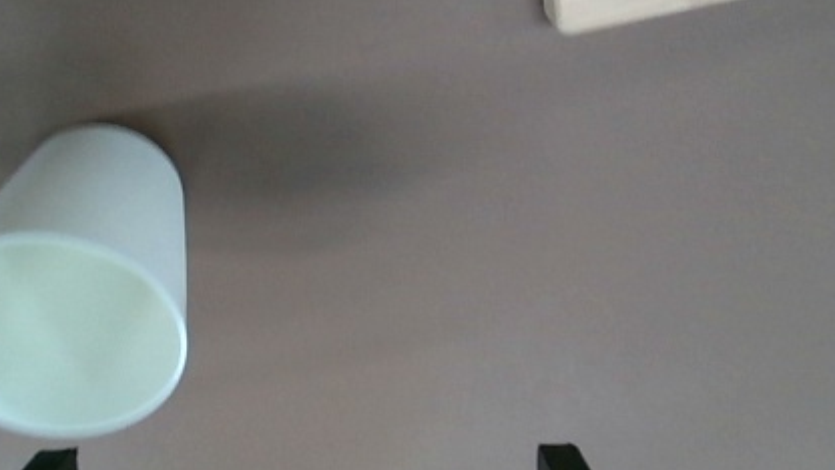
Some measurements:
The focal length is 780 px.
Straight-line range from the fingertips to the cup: 13.9 cm.
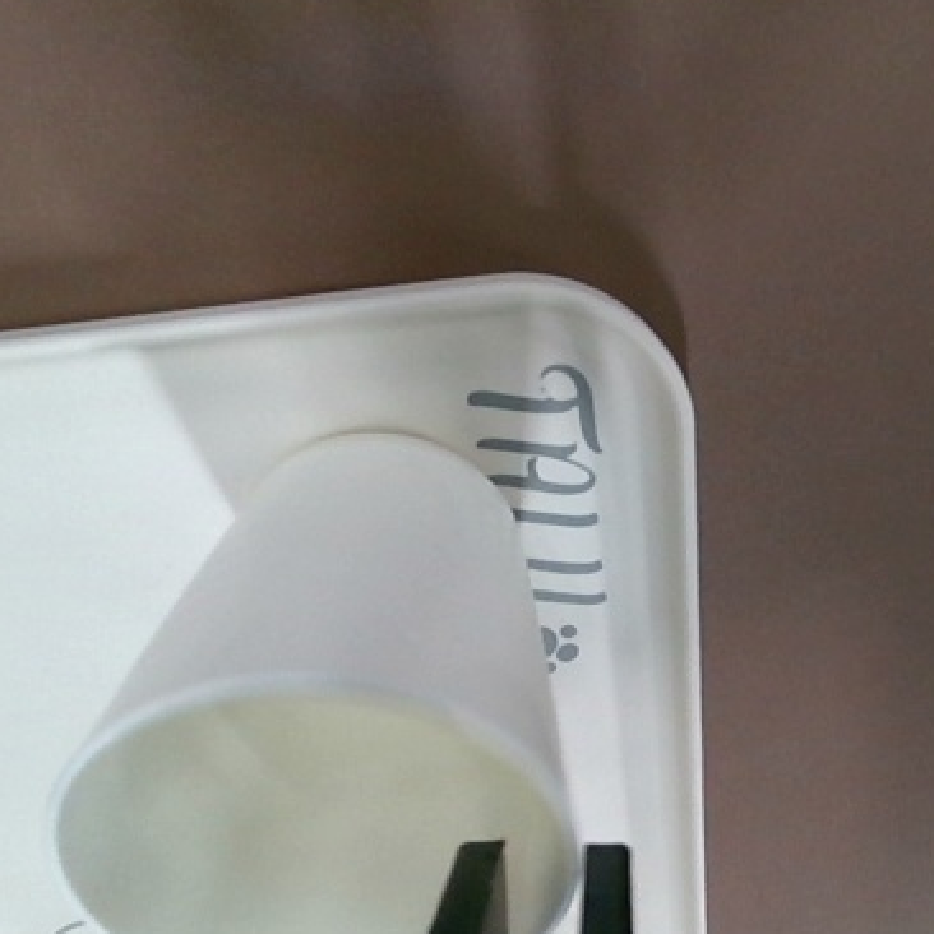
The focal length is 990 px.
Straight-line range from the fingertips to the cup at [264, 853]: 4.7 cm.
